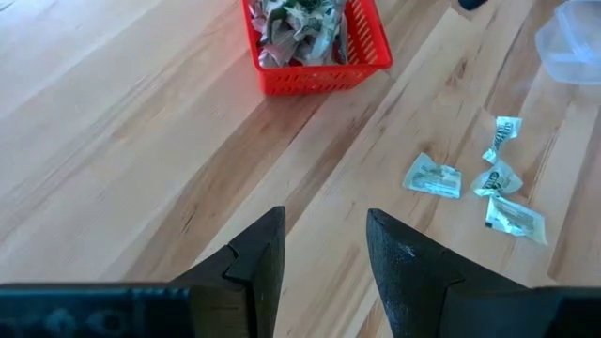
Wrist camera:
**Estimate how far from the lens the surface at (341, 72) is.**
about 0.242 metres

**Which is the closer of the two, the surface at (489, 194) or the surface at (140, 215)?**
the surface at (140, 215)

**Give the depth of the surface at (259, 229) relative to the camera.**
about 0.088 metres

